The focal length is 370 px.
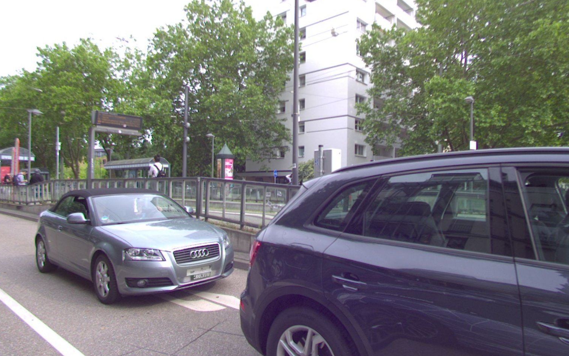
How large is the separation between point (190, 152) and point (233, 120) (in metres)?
8.53

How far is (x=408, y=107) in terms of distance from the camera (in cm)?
3672

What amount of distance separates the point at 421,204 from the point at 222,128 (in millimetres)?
35333

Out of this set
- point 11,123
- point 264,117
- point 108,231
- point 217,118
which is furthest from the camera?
point 11,123

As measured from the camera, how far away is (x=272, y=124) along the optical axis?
4363cm

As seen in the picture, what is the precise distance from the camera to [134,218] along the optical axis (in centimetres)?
632

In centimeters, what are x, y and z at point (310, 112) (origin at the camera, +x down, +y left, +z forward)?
(-740, -306, 4362)

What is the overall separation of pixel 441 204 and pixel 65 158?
3110 inches

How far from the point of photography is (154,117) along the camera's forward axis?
3717cm

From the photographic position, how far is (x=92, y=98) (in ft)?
141

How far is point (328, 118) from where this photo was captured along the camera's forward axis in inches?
1645

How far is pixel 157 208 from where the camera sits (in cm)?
604

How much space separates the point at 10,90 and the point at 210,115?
32.9m

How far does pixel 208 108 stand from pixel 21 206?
21.9 metres

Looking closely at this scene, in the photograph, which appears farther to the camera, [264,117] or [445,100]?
[264,117]

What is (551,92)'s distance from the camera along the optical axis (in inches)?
962

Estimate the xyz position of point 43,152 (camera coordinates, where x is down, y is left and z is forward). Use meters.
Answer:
(-4.43, 43.01, 67.90)

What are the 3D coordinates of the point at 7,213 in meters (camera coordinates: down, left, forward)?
(1.60, 12.77, 17.58)

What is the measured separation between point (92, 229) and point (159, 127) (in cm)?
3570

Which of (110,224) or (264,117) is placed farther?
(264,117)

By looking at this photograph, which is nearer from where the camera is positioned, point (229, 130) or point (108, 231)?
point (108, 231)

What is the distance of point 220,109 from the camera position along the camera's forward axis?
122 ft

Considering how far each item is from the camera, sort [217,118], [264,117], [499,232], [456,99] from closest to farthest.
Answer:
[499,232]
[456,99]
[217,118]
[264,117]
